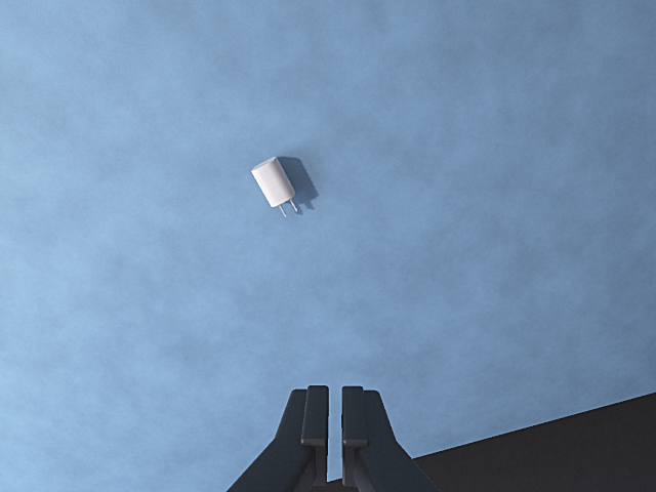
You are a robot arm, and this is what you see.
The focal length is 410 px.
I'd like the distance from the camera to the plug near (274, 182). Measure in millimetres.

390 mm.

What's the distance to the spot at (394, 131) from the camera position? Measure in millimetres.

406 mm.

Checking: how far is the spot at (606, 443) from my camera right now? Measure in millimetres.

597 mm.

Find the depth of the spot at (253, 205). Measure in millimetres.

426 mm.

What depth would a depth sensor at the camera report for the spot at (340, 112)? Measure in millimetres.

396 mm.

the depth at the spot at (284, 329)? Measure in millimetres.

484 mm.

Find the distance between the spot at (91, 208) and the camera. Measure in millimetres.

416 mm.

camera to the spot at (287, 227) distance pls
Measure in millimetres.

437 mm.

